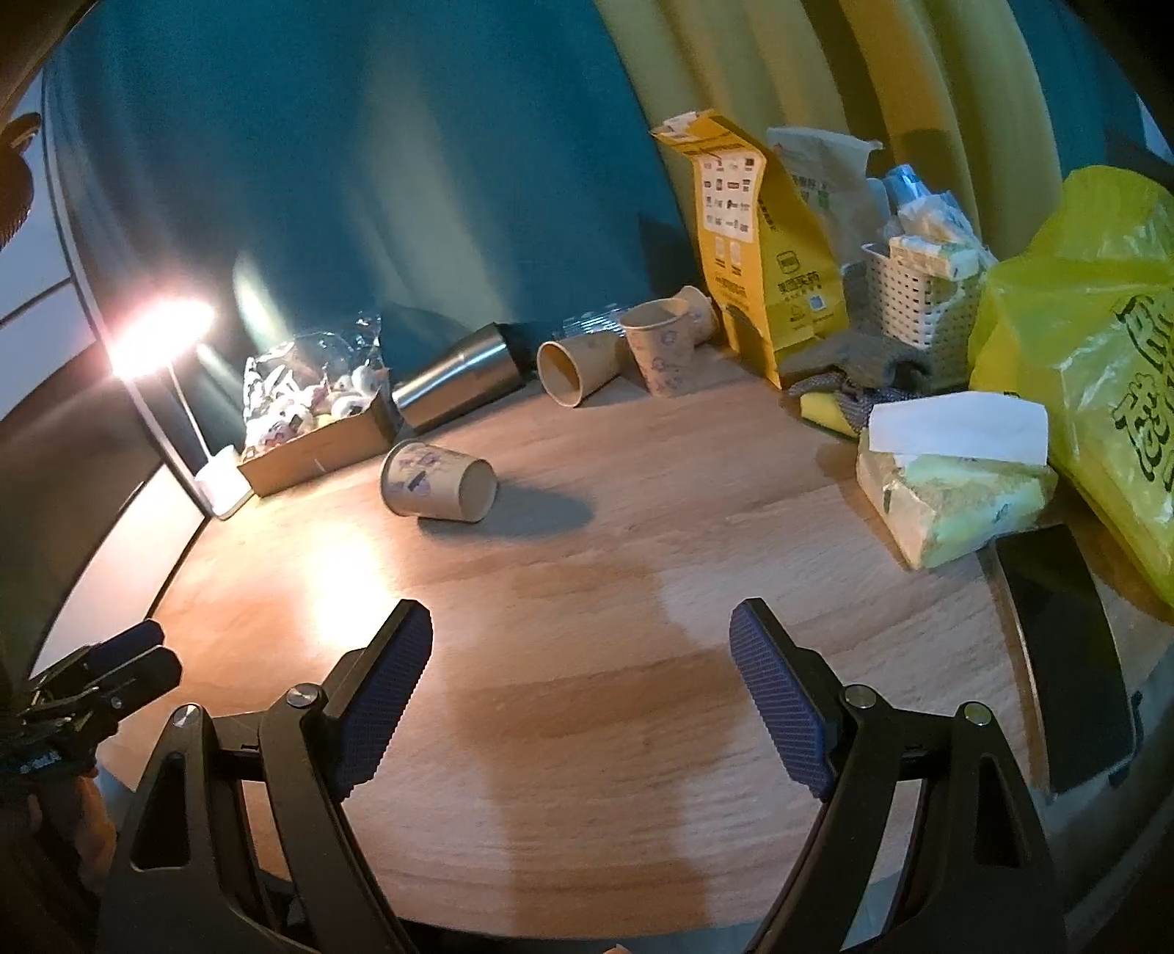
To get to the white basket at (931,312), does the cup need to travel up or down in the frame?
up
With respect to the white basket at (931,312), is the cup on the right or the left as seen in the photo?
left
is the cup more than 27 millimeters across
yes
